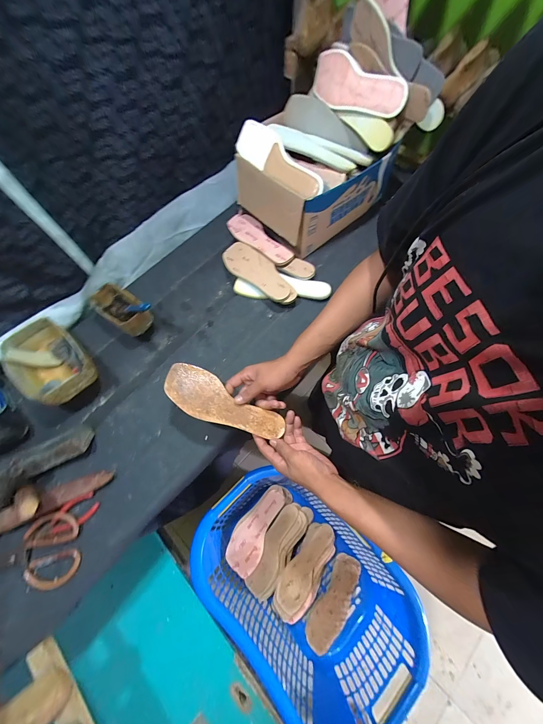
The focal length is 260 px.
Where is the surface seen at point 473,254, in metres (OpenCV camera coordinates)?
(0.152, -0.081, 0.198)

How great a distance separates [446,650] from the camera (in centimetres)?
108.9

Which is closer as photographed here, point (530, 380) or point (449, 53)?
point (530, 380)

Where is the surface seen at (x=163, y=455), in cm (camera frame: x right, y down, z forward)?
(-21.9, 19.0, 53.2)

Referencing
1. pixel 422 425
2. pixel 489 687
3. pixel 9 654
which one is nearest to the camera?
pixel 422 425

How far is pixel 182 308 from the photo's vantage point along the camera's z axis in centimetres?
69.9

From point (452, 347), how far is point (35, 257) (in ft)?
2.72

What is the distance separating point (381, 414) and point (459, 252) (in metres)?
0.17

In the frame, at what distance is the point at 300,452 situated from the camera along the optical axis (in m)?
0.44

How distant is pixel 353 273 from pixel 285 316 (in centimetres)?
23.2

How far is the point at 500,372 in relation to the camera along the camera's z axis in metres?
0.18

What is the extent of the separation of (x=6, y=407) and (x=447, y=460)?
748 millimetres

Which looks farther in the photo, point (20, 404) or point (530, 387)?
point (20, 404)

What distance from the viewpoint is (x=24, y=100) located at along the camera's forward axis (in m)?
0.48

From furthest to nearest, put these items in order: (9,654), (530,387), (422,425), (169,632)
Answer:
(169,632), (9,654), (422,425), (530,387)

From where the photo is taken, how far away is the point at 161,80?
0.61 m

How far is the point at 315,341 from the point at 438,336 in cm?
24.8

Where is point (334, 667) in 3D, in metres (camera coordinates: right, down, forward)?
(0.180, 0.872, 0.750)

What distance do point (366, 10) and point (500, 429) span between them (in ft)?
2.64

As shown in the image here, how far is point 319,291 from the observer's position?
2.163 feet

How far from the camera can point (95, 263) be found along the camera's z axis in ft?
2.51

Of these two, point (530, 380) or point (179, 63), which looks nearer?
point (530, 380)

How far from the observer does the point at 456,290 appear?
210 millimetres
